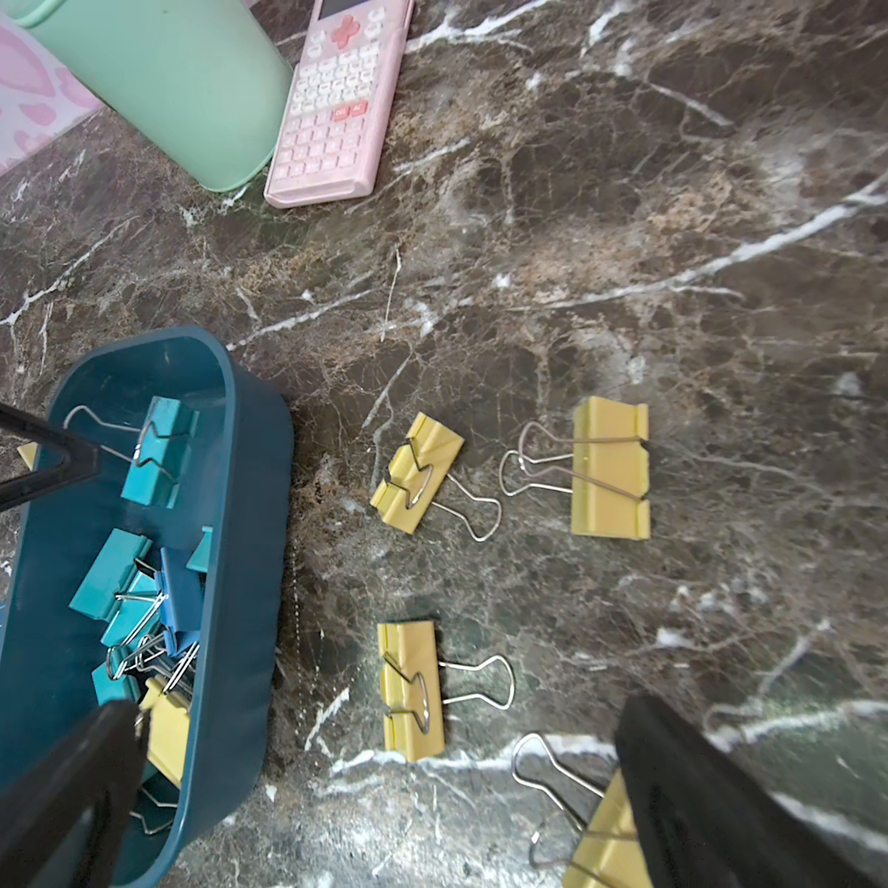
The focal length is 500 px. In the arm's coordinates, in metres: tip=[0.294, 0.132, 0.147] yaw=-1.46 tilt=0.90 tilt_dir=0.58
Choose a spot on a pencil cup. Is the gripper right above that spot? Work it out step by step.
Pencil cup: pixel (169, 83)
Spot straight below the gripper: (535, 669)
Error right in the picture ≈ -0.168 m
Error up in the picture ≈ 0.304 m
Picture right, in the arm's axes = (cos(yaw), sin(yaw)) = (cos(-1.46), sin(-1.46)) = (0.111, -0.994)
Picture up, in the arm's axes = (-sin(yaw), cos(yaw)) = (0.994, 0.111)
Move = error right × picture right + error up × picture up = -0.168 × (0.111, -0.994) + 0.304 × (0.994, 0.111) = (0.284, 0.201) m
New position = tip + move = (0.294, 0.132) + (0.284, 0.201) = (0.578, 0.333) m
Distance to move = √(0.284² + 0.201²) = 0.348 m
Lined up (within 0.02 m)? 0.348 ≥ 0.02, so no
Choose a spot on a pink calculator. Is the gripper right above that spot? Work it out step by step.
Pink calculator: pixel (336, 109)
Spot straight below the gripper: (535, 669)
Error right in the picture ≈ -0.086 m
Error up in the picture ≈ 0.300 m
Picture right, in the arm's axes = (cos(yaw), sin(yaw)) = (cos(-1.46), sin(-1.46)) = (0.111, -0.994)
Picture up, in the arm's axes = (-sin(yaw), cos(yaw)) = (0.994, 0.111)
Move = error right × picture right + error up × picture up = -0.086 × (0.111, -0.994) + 0.300 × (0.994, 0.111) = (0.289, 0.119) m
New position = tip + move = (0.294, 0.132) + (0.289, 0.119) = (0.583, 0.251) m
Distance to move = √(0.289² + 0.119²) = 0.313 m
Lined up (within 0.02 m)? 0.313 ≥ 0.02, so no
